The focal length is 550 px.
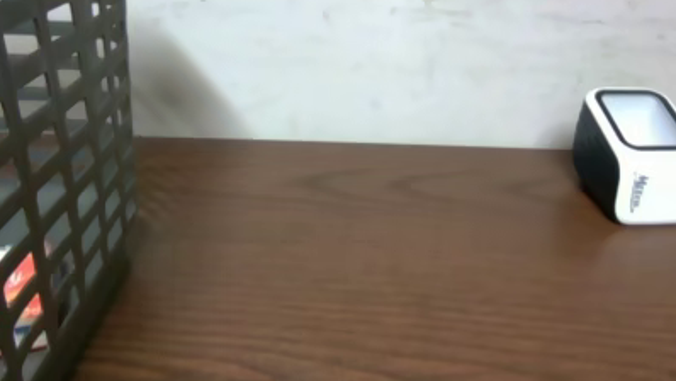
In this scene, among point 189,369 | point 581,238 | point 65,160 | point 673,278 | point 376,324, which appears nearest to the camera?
point 65,160

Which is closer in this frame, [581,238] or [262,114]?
[581,238]

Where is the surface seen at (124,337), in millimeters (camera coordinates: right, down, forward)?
(-132, 91, 341)

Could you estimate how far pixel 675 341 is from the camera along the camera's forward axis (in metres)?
0.344

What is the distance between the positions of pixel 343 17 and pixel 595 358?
38.5 centimetres

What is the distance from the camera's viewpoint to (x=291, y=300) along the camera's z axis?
14.79 inches

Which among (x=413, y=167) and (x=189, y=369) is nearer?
(x=189, y=369)

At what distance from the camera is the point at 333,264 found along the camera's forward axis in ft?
1.354

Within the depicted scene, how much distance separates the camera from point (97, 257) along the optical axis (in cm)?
35.8

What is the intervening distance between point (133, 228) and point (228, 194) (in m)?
0.089

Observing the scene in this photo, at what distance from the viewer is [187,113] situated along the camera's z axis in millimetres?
601

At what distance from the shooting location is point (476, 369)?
0.322 meters

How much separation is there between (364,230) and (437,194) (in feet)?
0.314

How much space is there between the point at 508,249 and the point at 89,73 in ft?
1.047

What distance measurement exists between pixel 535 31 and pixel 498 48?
40 mm

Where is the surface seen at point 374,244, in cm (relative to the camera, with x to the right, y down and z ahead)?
(3.0, 4.3, 43.9)

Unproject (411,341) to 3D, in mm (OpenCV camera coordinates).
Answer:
(47, 95, 343)

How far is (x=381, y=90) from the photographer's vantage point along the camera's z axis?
587 millimetres

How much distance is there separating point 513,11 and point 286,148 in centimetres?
26.8

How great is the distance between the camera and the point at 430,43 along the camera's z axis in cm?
56.3

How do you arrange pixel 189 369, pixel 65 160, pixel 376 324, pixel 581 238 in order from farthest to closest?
pixel 581 238 → pixel 376 324 → pixel 189 369 → pixel 65 160

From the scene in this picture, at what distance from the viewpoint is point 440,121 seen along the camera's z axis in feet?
1.973

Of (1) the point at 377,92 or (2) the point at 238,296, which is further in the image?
(1) the point at 377,92
